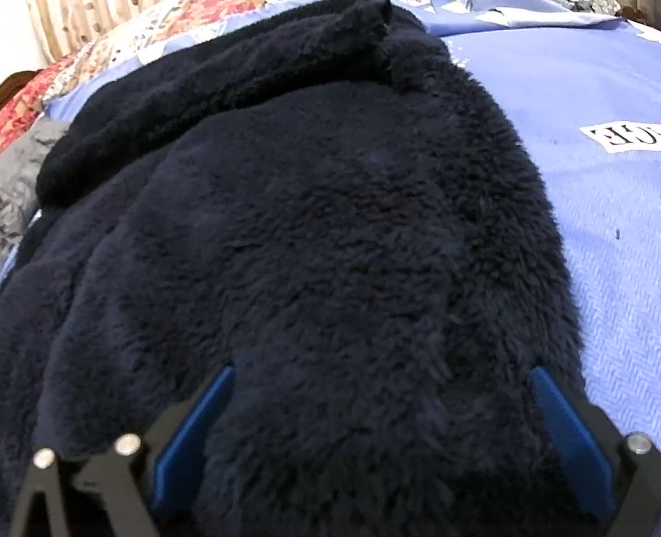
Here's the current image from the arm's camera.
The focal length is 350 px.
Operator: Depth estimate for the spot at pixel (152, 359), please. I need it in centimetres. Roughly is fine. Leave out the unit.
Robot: 13
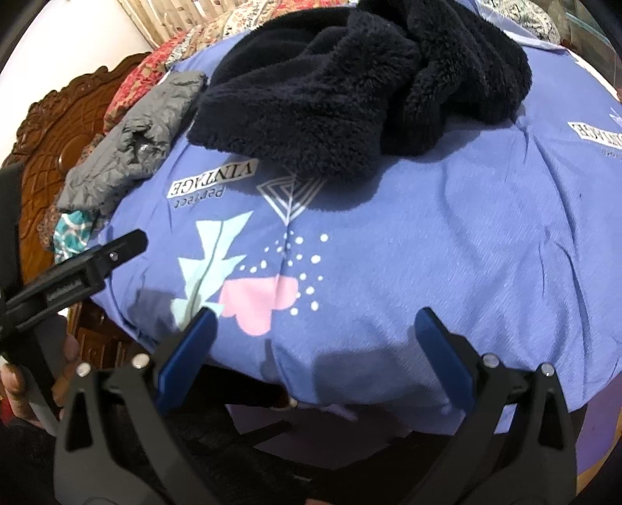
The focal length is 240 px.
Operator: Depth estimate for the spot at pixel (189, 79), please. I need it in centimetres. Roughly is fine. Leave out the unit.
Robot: 45
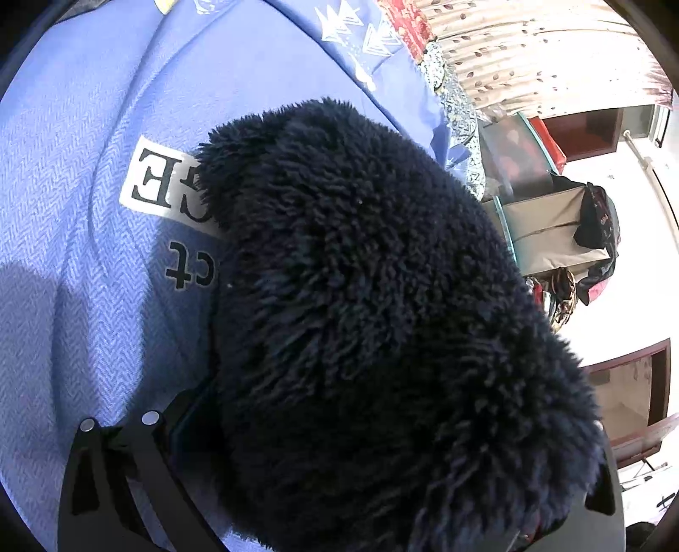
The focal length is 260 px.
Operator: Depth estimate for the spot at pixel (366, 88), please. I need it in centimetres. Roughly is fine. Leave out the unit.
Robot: 35
